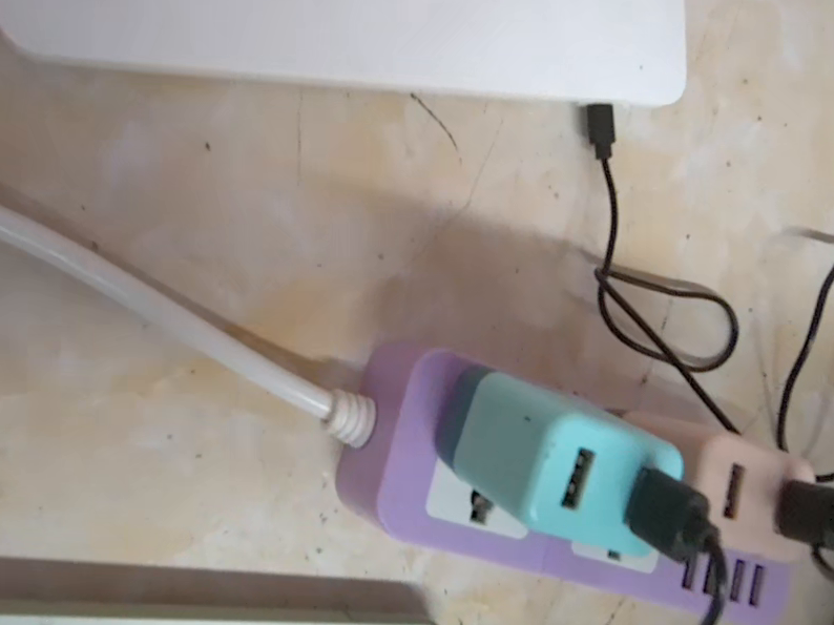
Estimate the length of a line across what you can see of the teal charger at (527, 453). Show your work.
True size ~ 5.0 cm
Endpoints: (441, 417), (630, 496)
Apparent size = sqrt((630 - 441)**2 + (496 - 417)**2) = 205 px
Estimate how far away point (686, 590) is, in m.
0.221
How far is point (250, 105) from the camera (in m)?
0.196
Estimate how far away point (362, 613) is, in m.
0.201
